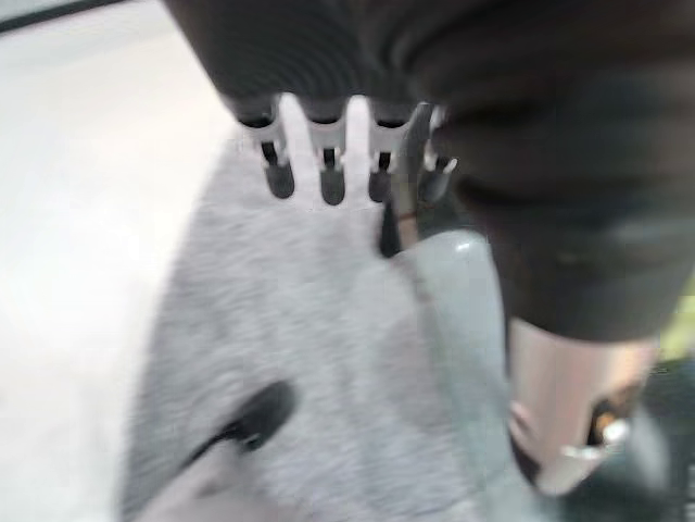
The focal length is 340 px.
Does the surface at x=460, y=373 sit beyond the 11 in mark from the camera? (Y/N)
Y
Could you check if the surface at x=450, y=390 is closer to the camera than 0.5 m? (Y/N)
N
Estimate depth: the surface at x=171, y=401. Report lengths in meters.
Roughly 0.556 m.
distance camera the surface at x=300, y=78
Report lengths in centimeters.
It's about 6.0 cm away.
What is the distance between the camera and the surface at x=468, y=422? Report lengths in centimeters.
It's about 64.0 cm away.
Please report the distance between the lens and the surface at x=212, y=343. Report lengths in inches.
The surface at x=212, y=343 sits about 23.8 in away.
